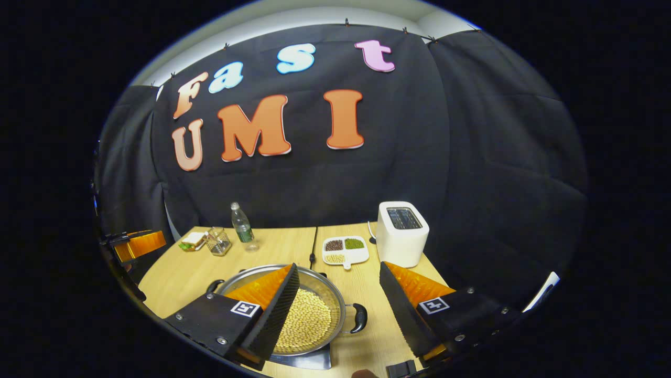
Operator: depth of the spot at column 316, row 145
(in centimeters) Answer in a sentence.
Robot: The camera is separated from the spot at column 316, row 145 by 68.6 cm.
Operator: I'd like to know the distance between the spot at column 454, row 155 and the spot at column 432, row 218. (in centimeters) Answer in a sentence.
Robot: A string stretched from the spot at column 454, row 155 to the spot at column 432, row 218 would measure 41.1 cm.
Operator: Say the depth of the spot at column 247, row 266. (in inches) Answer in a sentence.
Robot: The spot at column 247, row 266 has a depth from the camera of 19.0 in.
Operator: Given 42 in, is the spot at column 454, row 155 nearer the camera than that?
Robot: yes
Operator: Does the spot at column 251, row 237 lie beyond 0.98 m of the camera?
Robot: no
